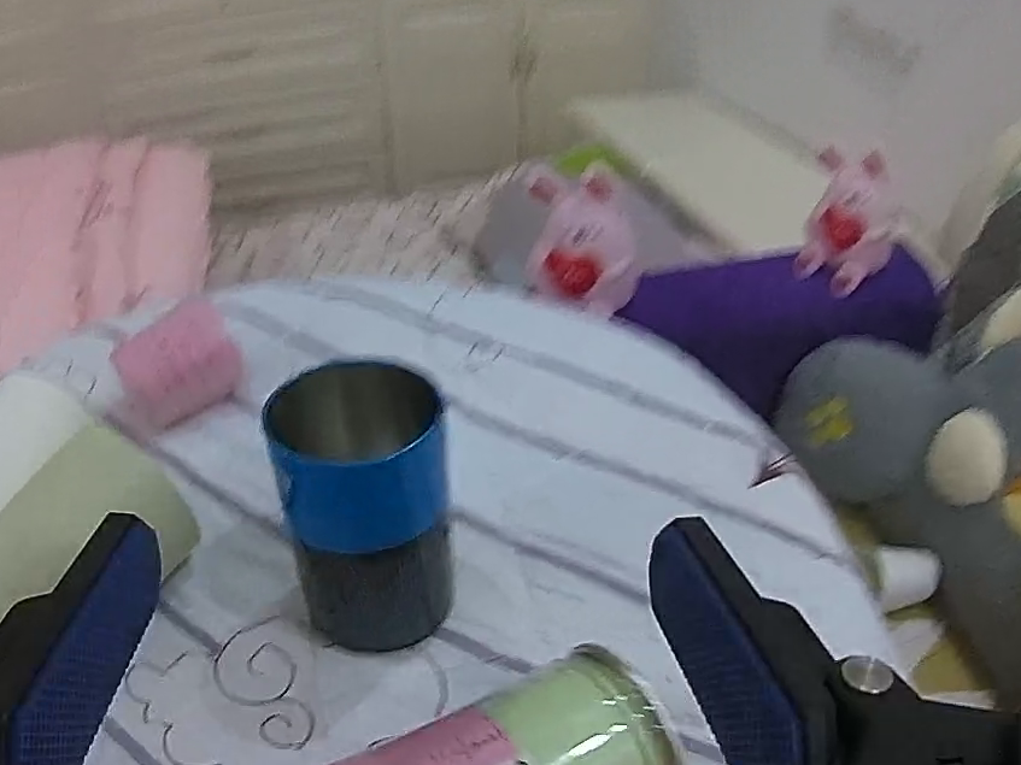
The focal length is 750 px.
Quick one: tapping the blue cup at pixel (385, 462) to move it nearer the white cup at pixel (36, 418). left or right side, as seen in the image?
Right.
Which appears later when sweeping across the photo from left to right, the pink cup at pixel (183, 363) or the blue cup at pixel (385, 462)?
The blue cup.
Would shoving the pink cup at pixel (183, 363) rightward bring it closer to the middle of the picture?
Yes.
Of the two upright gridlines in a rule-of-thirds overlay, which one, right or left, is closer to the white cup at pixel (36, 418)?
Left.
